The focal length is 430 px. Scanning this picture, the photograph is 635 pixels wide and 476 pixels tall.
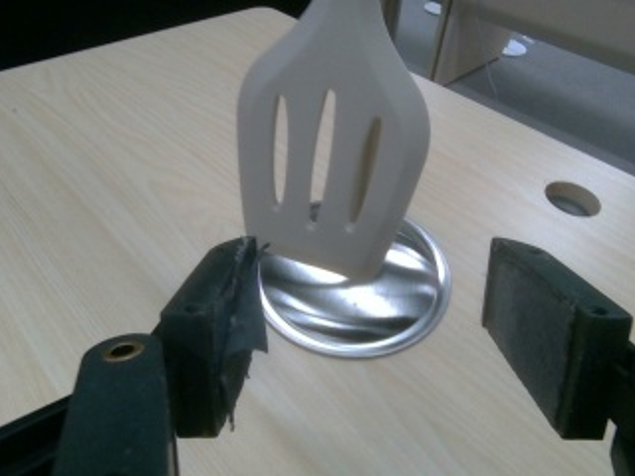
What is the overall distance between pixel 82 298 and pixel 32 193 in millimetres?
127

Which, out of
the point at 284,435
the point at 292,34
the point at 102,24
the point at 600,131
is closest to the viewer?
the point at 292,34

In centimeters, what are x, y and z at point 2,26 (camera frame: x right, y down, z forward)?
(-41.0, -27.6, 57.4)

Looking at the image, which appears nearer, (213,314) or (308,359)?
(213,314)

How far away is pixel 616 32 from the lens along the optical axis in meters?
1.36

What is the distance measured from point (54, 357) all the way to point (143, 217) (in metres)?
0.12

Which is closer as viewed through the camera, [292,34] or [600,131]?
[292,34]

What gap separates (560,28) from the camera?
58.10 inches

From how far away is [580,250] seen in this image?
13.59 inches

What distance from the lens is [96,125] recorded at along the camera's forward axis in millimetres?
430

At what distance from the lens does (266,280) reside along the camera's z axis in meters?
0.30

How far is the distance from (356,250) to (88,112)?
38.2 centimetres

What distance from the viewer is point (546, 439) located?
0.793 feet

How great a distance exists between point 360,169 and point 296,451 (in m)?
0.16

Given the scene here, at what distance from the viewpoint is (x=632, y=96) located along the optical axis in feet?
6.68

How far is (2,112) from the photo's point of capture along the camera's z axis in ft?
1.44

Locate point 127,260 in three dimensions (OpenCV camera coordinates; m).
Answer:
(-0.137, 0.017, 0.317)

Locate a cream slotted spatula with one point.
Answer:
(334, 139)
